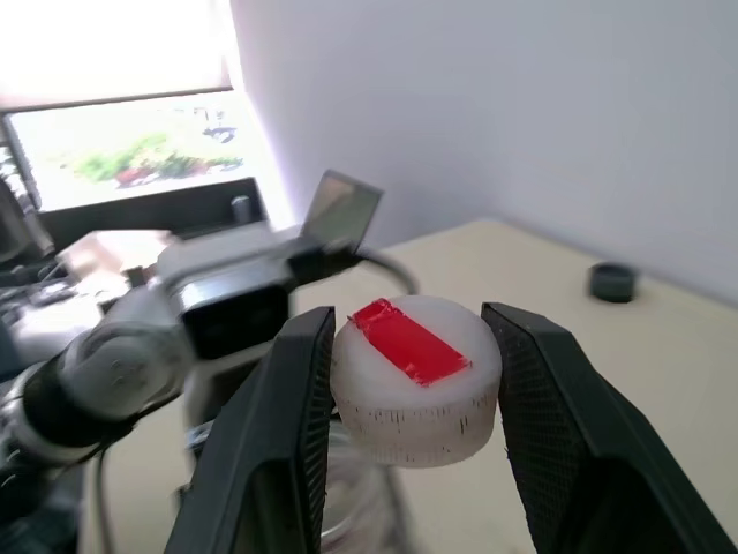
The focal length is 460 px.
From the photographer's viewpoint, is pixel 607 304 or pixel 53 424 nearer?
pixel 53 424

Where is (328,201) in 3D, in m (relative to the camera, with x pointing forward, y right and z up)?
(0.994, -0.075, 0.169)

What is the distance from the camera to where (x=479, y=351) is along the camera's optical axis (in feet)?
0.28

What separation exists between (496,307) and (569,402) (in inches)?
1.33

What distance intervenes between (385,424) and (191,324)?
103 mm

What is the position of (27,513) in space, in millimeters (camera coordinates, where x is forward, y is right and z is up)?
(293, -218, -152)

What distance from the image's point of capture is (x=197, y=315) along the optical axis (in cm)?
16.0

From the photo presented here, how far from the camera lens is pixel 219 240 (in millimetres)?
176

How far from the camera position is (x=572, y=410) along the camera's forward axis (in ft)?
0.21

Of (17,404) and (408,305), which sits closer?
(408,305)

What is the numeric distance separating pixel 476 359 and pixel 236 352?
0.12 m

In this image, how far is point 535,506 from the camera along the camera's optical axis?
74 millimetres

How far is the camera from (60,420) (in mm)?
262

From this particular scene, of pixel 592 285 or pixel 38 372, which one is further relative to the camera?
pixel 592 285

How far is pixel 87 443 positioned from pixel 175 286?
18.2cm

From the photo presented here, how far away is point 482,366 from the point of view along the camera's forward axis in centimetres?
8.4

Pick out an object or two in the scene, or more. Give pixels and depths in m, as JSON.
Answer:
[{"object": "cap", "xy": [409, 368], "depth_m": 0.084}]

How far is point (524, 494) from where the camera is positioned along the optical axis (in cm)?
7.9
